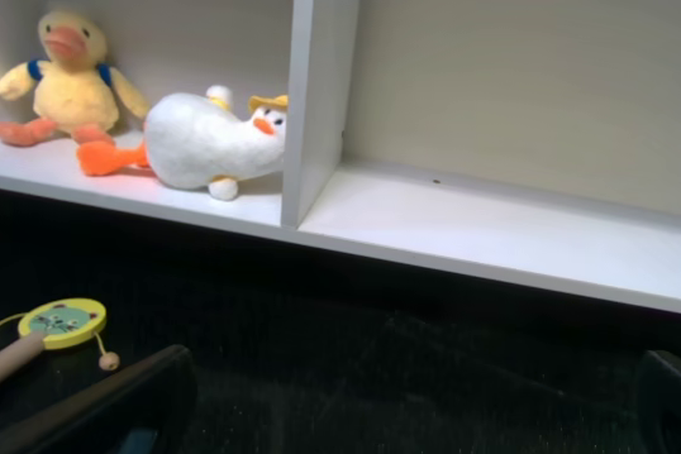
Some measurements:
Prompt: If the camera had to dodge the yellow duck plush at x=75, y=80, which way should it dodge, left or right?
A: left
B: right
Response: B

Prompt: Someone faces the lens and wants the white duck plush at x=210, y=151. Starting from the yellow duck plush at x=75, y=80, which way should they reach, their right or left?
A: left
B: right
Response: A

Prompt: Cropping away the half of the image without the white duck plush at x=210, y=151, which half would be kept, left or right?
A: left
B: right
Response: A

